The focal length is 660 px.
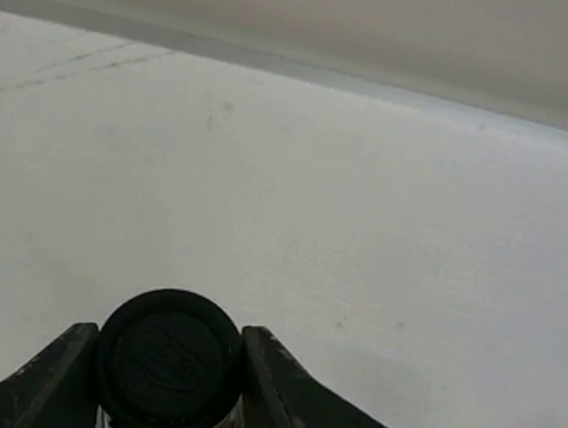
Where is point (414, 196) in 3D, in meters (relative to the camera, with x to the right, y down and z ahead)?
(0.101, -0.013, 0.542)

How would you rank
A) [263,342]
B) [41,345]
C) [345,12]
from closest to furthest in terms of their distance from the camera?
[263,342], [41,345], [345,12]

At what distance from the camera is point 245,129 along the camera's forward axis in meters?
0.54

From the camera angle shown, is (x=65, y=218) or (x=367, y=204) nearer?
(x=65, y=218)

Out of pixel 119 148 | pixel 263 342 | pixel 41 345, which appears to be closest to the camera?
pixel 263 342

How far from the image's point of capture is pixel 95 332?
5.25 inches

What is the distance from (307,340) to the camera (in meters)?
0.46

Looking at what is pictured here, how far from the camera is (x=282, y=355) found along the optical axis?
12.2 centimetres

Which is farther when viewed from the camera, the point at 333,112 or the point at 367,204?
the point at 333,112

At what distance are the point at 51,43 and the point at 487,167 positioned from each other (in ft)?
1.24

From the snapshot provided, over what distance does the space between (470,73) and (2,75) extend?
393 millimetres

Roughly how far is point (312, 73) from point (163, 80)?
0.13 metres

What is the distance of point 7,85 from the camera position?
52.3 centimetres

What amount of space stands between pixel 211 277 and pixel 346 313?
0.329 ft

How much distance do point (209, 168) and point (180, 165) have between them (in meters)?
0.02

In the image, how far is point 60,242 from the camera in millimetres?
463

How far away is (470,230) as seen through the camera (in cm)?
53.5

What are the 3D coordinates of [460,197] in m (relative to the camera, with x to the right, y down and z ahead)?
(0.137, -0.012, 0.549)

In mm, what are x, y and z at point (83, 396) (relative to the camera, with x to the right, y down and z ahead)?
(-37, 34, 118)

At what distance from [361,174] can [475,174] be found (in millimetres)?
95

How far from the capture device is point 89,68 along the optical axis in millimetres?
546

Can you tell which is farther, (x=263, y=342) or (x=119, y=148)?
(x=119, y=148)

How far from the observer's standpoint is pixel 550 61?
57.1 centimetres
